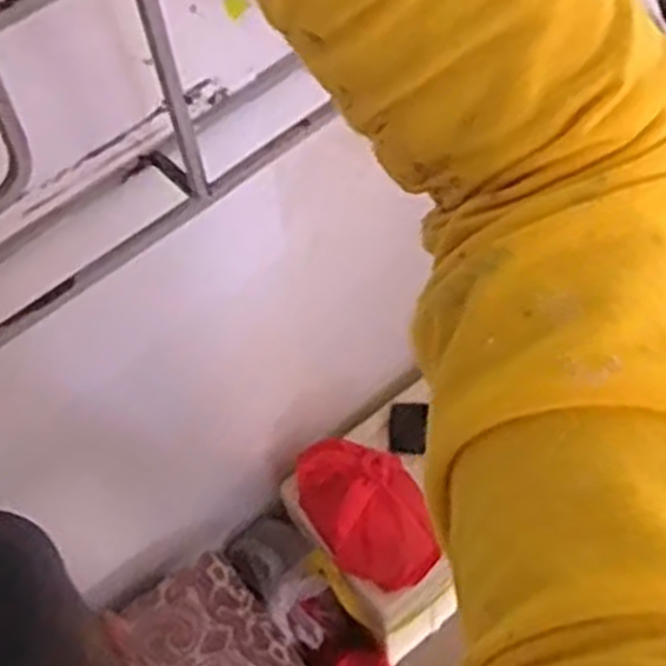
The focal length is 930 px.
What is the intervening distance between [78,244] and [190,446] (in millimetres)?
501

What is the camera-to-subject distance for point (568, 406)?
0.672 feet

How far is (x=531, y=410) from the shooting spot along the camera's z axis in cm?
20.9

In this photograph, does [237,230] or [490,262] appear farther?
[237,230]

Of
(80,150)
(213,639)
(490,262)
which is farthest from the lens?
(213,639)

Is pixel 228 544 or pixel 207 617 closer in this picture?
pixel 207 617

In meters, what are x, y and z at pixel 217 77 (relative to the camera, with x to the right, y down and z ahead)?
(-0.100, -0.221, 0.794)

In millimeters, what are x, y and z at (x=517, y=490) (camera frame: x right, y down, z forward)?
(41, 35, 205)

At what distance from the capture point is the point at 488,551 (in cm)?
20.7

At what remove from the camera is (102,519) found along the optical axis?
3.817ft

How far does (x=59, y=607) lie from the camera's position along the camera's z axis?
0.448 m

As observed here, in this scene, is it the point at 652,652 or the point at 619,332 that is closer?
the point at 652,652

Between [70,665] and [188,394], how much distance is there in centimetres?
67.7

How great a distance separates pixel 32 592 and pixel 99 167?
16.01 inches

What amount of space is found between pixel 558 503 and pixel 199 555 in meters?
1.222

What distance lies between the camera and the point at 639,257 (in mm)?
217

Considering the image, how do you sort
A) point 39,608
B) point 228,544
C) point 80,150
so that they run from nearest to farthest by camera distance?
point 39,608 < point 80,150 < point 228,544

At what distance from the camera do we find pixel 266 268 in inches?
40.12

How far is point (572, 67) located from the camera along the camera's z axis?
227 millimetres

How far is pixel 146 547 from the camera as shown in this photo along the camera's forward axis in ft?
4.155

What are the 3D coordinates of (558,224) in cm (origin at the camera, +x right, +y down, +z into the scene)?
(5.4, -2.6, 22.3)

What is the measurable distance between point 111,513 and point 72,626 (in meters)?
0.743

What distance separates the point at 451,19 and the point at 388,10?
0.053ft
